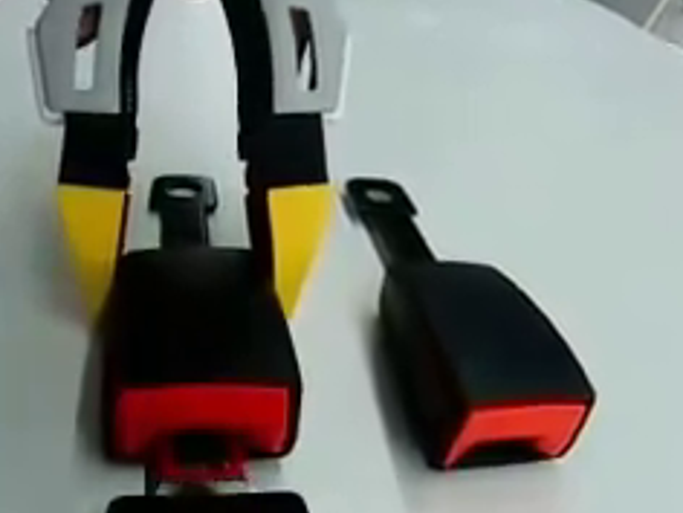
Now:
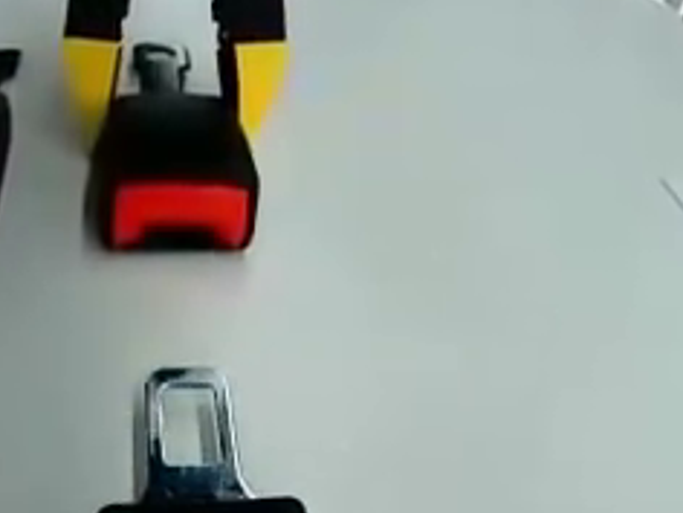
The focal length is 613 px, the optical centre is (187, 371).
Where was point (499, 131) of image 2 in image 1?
[681, 272]
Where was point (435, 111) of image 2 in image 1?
[629, 254]
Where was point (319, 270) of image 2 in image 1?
[611, 469]
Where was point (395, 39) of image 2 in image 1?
[563, 164]
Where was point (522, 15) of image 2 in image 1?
[642, 121]
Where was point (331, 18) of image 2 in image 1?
[501, 140]
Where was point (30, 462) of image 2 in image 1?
out of view
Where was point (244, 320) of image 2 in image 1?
out of view
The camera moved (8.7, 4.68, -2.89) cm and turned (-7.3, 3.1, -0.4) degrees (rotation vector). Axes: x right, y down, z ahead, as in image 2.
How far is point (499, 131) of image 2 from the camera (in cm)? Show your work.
Match in image 1: (681, 272)
Lens distortion: too large to triangulate
Depth by eye ≈ 28.9 cm
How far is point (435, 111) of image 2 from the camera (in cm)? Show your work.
Match in image 1: (629, 254)
Lens distortion: too large to triangulate
Depth by eye ≈ 29.2 cm
